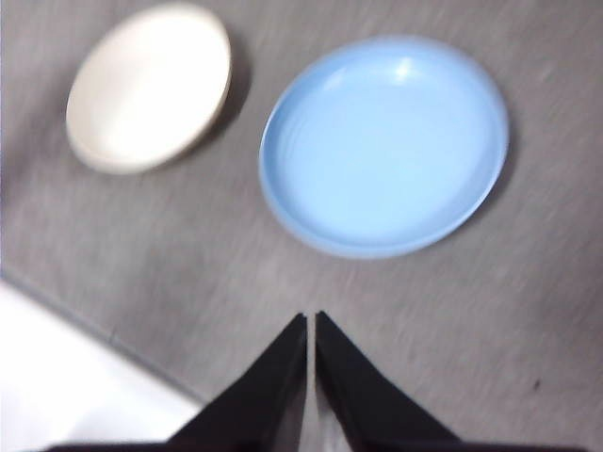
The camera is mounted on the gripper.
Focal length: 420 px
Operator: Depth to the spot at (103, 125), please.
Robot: 468mm
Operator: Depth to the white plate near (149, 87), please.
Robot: 470mm
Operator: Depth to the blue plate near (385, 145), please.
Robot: 366mm
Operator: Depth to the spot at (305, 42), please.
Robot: 432mm
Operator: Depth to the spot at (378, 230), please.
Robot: 343mm
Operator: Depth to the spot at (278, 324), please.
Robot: 348mm
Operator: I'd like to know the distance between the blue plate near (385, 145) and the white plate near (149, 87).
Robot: 276mm
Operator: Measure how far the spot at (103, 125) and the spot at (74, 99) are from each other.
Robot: 49mm
